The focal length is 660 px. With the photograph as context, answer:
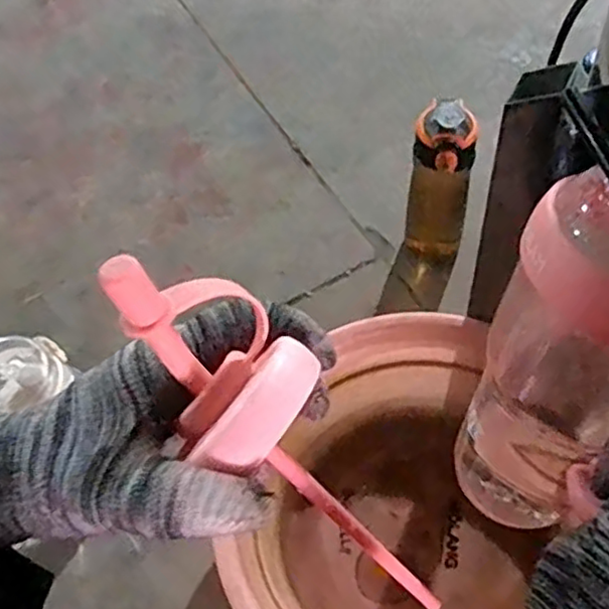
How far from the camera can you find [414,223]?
2.809ft

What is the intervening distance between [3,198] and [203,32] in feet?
1.431

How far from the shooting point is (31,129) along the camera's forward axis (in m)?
1.026

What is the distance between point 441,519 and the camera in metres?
0.647

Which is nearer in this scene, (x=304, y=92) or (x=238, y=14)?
(x=304, y=92)

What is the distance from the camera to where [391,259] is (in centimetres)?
85.6

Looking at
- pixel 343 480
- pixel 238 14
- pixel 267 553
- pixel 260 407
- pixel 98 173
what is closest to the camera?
pixel 260 407

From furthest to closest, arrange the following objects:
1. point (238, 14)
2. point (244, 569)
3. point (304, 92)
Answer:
point (238, 14)
point (304, 92)
point (244, 569)

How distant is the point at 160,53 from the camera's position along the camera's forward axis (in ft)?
3.630

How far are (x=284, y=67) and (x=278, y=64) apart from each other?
0.013 metres

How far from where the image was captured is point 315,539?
667 mm

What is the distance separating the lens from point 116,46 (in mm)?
1133

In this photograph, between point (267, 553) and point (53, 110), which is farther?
point (53, 110)

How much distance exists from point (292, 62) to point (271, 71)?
3.8cm

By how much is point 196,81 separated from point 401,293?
48.2cm

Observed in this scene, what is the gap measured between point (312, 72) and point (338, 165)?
0.207 metres

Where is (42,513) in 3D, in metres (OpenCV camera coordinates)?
(-0.090, 0.073, 0.235)

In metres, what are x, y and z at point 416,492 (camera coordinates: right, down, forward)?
(0.116, 0.195, 0.664)

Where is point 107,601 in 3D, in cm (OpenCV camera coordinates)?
(-19.2, 29.2, 65.0)

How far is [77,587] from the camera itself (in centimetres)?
66.2

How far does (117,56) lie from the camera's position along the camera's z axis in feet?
3.654

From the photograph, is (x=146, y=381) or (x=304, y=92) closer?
(x=146, y=381)

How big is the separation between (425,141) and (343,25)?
0.507 metres
